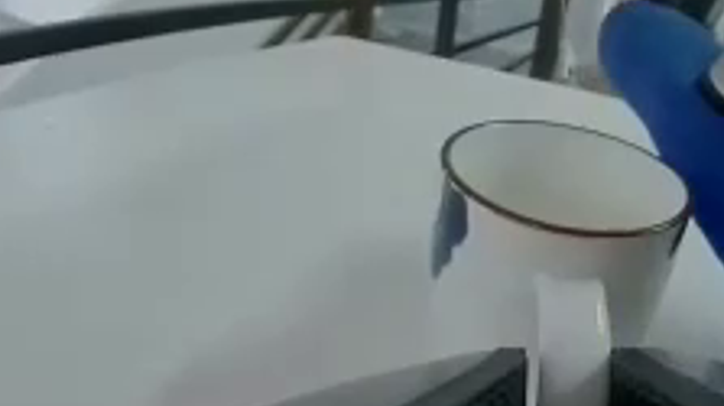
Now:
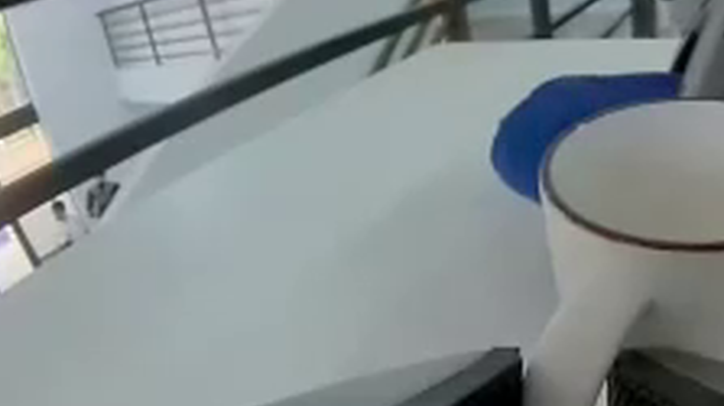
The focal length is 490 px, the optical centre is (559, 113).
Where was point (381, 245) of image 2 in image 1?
[242, 204]
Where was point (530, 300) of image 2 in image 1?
[373, 279]
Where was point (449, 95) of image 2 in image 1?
[338, 86]
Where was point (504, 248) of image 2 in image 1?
[359, 231]
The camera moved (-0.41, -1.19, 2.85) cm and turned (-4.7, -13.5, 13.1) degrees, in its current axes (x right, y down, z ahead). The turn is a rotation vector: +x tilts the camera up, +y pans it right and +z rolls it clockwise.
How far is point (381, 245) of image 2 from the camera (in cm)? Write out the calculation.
In image 1: (242, 204)
Lens distortion: too large to triangulate
Depth ≈ 27.3 cm
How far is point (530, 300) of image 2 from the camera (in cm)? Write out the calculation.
In image 1: (373, 279)
Lens distortion: too large to triangulate
Depth ≈ 22.2 cm
